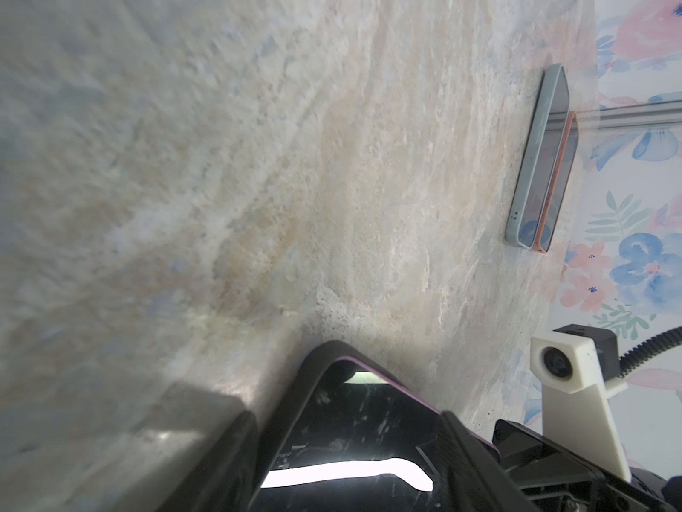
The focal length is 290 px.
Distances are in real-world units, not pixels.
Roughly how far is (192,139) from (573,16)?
401 millimetres

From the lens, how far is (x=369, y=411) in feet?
0.386

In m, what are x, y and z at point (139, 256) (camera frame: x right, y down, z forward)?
(-0.046, 0.000, 0.067)

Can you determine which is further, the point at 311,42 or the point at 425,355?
the point at 425,355

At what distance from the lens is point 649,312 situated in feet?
1.789

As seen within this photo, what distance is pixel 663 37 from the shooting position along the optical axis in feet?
1.348

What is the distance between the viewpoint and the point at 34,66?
5.2 centimetres

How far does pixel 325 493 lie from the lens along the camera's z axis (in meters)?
0.107

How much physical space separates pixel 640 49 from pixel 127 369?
71.1cm

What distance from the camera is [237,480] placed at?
76 millimetres

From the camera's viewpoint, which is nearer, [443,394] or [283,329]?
[283,329]

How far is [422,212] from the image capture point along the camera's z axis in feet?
0.495

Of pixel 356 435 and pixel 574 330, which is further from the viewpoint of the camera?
pixel 574 330

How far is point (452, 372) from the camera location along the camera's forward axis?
23.0 cm

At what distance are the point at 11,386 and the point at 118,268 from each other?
27mm

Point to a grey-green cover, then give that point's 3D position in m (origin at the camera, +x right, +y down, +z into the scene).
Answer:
(537,146), at (0.172, -0.089, 0.248)

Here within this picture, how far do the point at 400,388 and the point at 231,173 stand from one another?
108 millimetres

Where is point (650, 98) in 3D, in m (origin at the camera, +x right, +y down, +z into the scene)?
(0.593, -0.281, 0.540)
